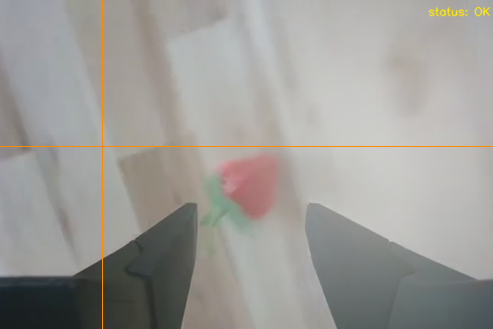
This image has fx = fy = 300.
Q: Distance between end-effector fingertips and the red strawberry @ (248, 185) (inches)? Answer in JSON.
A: {"answer_in": 1.3}
